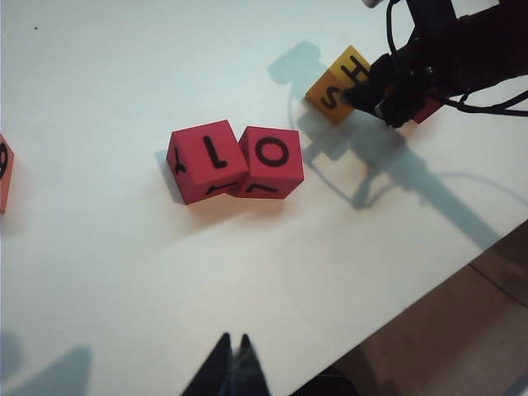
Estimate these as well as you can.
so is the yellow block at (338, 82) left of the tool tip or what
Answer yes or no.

No

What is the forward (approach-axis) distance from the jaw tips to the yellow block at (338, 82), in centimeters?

Roughly 33.4 cm

